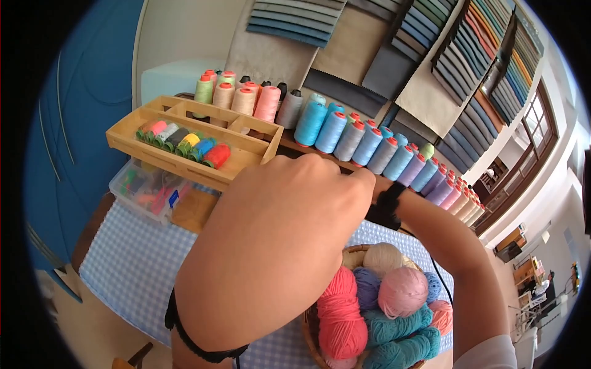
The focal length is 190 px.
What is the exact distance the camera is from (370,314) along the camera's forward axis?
0.727 ft

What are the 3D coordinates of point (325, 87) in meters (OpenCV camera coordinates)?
(0.045, -0.296, 0.470)

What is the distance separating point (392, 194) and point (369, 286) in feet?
0.515

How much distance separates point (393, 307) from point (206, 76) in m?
0.571

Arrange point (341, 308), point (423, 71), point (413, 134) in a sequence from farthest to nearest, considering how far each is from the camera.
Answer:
point (413, 134)
point (423, 71)
point (341, 308)

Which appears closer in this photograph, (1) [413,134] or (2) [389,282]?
(2) [389,282]

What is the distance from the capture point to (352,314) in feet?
0.671

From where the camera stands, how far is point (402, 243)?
0.495m

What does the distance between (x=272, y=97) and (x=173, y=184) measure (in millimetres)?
282

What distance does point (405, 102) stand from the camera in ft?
1.393

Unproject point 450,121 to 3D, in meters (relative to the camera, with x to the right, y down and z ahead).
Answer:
(0.444, -0.224, 0.441)

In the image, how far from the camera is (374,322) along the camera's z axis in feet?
0.672

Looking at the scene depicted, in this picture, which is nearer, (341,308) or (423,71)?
(341,308)

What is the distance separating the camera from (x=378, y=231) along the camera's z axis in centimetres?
49.1

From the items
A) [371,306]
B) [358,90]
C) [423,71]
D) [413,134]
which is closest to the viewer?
[371,306]

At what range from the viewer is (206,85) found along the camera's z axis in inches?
13.51

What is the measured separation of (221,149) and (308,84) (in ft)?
1.154

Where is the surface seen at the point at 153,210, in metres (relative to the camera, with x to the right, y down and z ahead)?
(-0.273, 0.031, 0.250)

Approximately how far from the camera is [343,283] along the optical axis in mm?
232

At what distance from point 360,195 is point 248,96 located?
341mm

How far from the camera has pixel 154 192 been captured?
0.281 metres

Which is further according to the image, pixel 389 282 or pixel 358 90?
pixel 358 90

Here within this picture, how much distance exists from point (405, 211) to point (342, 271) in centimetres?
13.3
